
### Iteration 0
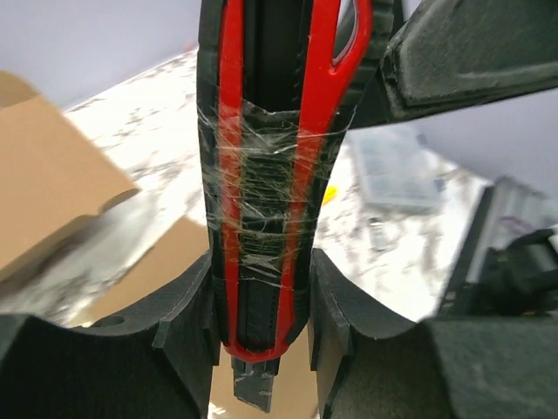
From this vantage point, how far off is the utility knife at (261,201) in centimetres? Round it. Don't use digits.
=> nine centimetres
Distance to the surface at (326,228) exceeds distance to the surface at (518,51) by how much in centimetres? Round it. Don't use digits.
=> forty-seven centimetres
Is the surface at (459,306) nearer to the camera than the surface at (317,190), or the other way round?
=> the surface at (317,190)
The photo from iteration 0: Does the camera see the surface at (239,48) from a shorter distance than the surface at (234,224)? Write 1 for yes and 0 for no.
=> 1

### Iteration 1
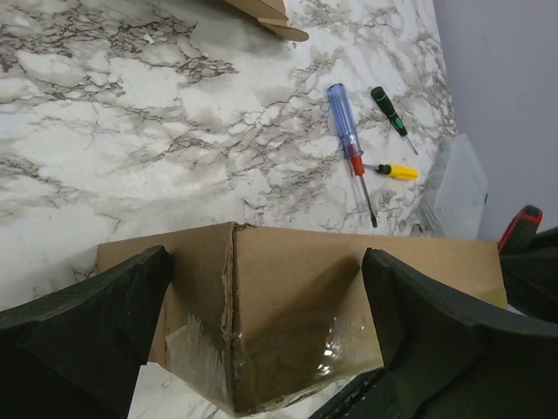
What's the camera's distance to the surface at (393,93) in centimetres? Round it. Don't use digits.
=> fifty-six centimetres
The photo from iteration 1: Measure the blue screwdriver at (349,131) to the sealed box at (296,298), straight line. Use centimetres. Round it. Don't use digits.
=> thirty-five centimetres
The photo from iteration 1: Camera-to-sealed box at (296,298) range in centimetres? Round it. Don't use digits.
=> thirteen centimetres
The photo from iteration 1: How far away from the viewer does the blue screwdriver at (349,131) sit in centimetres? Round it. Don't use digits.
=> forty-four centimetres
